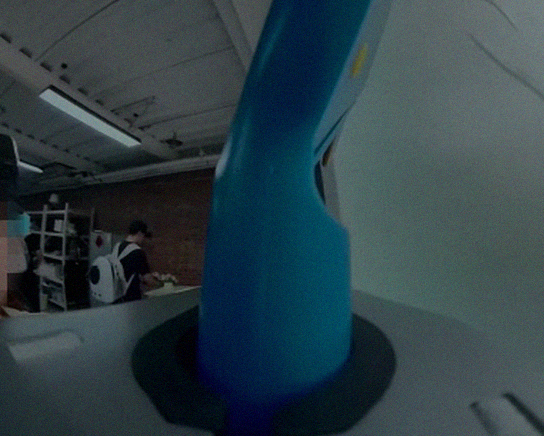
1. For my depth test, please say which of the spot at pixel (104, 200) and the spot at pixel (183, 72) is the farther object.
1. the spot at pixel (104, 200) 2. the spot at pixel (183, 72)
1. the spot at pixel (104, 200)
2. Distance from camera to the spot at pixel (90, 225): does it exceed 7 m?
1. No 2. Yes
1. No
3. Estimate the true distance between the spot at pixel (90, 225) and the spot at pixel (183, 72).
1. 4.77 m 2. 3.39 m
2. 3.39 m
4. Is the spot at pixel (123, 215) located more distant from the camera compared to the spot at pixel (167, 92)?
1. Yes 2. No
1. Yes
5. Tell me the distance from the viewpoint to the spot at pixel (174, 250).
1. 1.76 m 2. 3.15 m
2. 3.15 m
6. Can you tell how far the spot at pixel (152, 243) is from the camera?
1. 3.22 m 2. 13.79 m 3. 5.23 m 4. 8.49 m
1. 3.22 m
